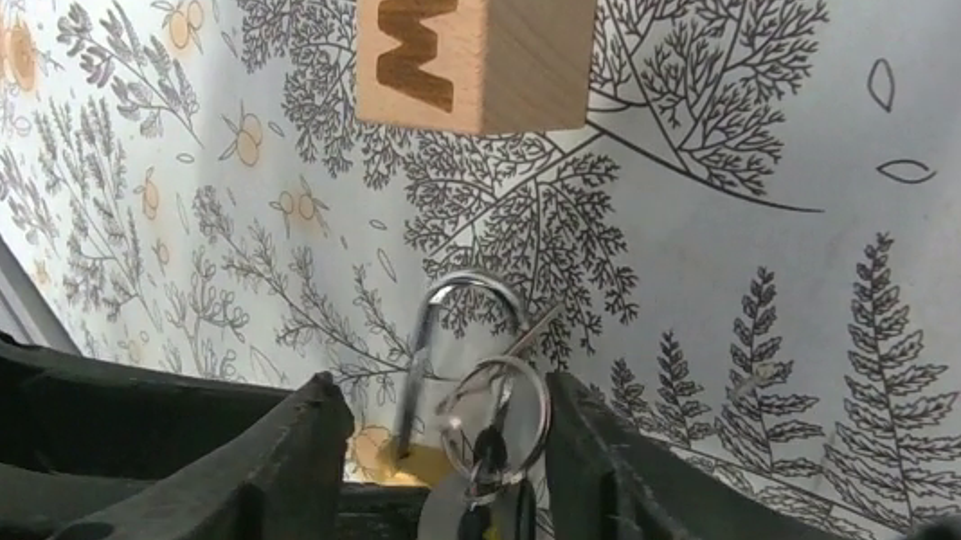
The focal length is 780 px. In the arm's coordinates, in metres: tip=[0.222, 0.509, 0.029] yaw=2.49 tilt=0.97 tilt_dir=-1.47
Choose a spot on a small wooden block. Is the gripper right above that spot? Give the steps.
Small wooden block: at (479, 2)
Going straight down, the gripper lands at: (473, 379)
Gap right in the image ≈ 0.018 m
Gap up in the image ≈ 0.068 m
Image right, in the arm's axes = (cos(yaw), sin(yaw)) = (cos(2.49), sin(2.49)) = (-0.795, 0.606)
Image up, in the arm's axes = (-sin(yaw), cos(yaw)) = (-0.606, -0.795)
Move = gap right × image right + gap up × image up = 0.018 × (-0.795, 0.606) + 0.068 × (-0.606, -0.795) = (-0.056, -0.043) m
Target = tip + move = (0.222, 0.509) + (-0.056, -0.043) = (0.166, 0.466) m
Length of the move = √((-0.056)² + (-0.043)²) = 0.071 m
Lined up (within 0.02 m)? 0.071 ≥ 0.02, so no
